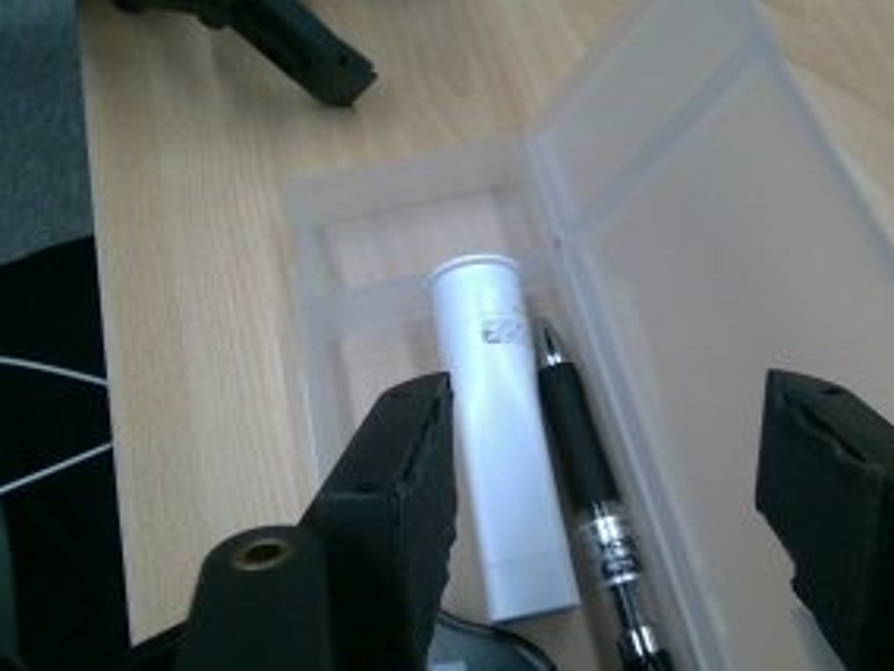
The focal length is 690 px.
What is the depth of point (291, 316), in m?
0.195
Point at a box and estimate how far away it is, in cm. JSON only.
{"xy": [681, 263], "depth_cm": 20.3}
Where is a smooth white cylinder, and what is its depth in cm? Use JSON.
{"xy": [483, 329], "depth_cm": 17.0}
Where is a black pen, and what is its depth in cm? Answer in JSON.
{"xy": [602, 524], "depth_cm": 16.0}
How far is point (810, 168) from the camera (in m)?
0.218
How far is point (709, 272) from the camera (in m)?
0.202
